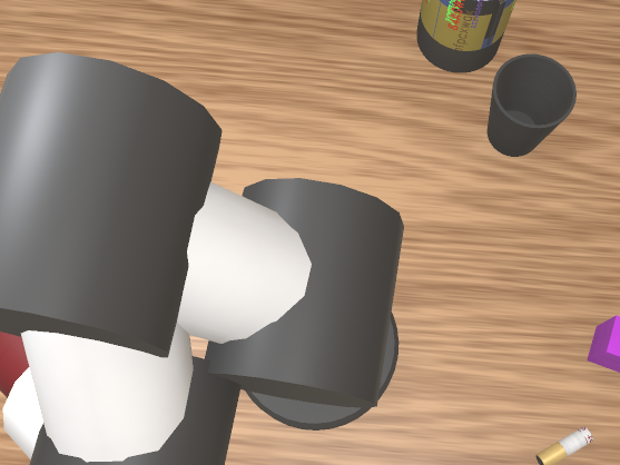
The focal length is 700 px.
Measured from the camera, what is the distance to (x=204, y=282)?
0.36 m

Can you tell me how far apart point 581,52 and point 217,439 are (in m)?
0.55

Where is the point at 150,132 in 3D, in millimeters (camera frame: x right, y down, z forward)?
(-72, -45, 325)

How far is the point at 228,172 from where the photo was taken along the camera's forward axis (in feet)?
2.26

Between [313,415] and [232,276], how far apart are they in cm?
25.4

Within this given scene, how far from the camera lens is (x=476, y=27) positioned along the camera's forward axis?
0.64m

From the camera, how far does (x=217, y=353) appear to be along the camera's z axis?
40.2cm

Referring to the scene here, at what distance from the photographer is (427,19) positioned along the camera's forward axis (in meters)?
0.67

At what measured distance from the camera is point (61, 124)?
0.32m

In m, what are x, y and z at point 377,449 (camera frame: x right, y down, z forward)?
(0.059, 0.189, 0.599)

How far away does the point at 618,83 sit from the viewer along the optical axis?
704 millimetres

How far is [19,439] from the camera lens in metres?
0.42

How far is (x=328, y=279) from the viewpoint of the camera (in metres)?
0.40

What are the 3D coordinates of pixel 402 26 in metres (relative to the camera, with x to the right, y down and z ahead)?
(0.098, -0.218, 0.736)
